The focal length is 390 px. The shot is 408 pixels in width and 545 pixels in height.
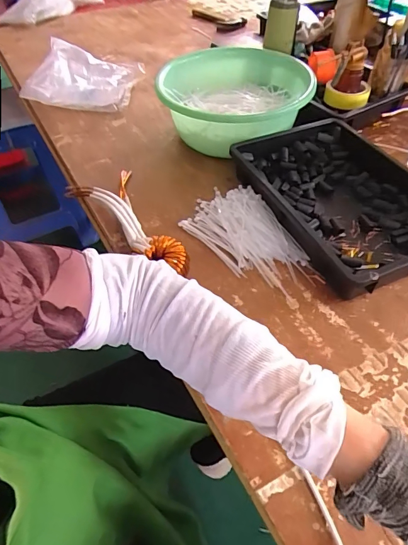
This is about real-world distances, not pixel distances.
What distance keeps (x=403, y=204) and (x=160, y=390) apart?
0.506 metres

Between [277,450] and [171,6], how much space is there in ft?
4.902

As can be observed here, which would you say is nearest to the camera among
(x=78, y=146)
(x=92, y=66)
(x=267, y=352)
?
(x=267, y=352)

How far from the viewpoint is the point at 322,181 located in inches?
28.34

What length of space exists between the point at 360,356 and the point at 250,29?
110.8cm

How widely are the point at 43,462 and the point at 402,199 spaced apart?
658 mm

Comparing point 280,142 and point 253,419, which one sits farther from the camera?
point 280,142

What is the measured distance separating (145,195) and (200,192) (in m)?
0.102

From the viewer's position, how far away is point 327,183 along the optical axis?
0.717 m

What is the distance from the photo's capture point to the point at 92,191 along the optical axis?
26.90 inches

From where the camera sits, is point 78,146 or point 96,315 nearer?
point 96,315

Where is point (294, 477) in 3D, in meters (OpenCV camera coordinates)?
(0.095, 0.214, 0.407)

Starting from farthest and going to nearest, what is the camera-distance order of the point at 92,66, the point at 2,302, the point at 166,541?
the point at 92,66, the point at 166,541, the point at 2,302

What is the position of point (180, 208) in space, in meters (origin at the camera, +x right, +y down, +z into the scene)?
(-0.042, -0.113, 0.692)

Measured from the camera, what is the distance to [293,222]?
60.6 cm

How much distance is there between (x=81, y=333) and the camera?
0.988 feet

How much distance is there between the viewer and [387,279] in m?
0.578

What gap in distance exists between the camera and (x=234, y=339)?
0.284 metres

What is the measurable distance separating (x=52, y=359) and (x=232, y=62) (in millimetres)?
725

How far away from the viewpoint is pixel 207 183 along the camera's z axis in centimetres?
73.9

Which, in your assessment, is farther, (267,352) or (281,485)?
(281,485)

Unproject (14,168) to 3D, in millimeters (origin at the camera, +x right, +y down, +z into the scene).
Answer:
(-971, -535, 2000)

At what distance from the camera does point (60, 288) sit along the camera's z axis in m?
0.277
